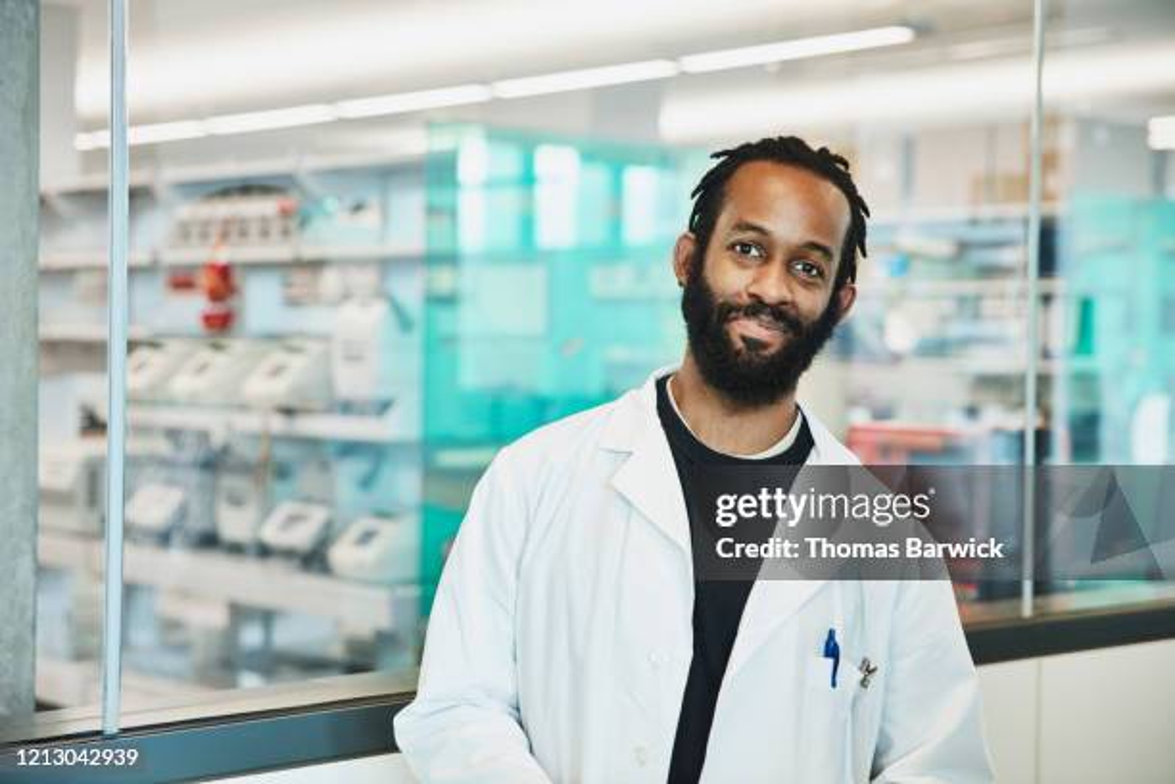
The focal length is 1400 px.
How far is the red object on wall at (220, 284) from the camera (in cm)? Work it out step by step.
Edges: (217, 244), (220, 333)
Real size: about 38.6 cm
Size in pixels = sqrt((220 - 217)^2 + (333 - 244)^2) = 89 px
Depth = focal length * real size / size in pixels = 1400 * 38.6 / 89 = 607.2 cm
